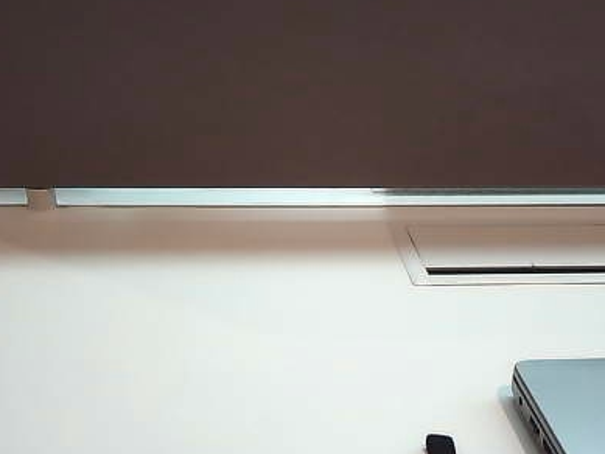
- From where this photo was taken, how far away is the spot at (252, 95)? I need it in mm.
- 583mm
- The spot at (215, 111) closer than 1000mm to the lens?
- Yes
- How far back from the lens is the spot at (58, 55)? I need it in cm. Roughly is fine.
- 56cm
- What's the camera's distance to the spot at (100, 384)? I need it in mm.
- 393mm
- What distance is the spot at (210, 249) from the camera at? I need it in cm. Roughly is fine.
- 56cm
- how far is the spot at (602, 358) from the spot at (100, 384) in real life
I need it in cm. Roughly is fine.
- 28cm
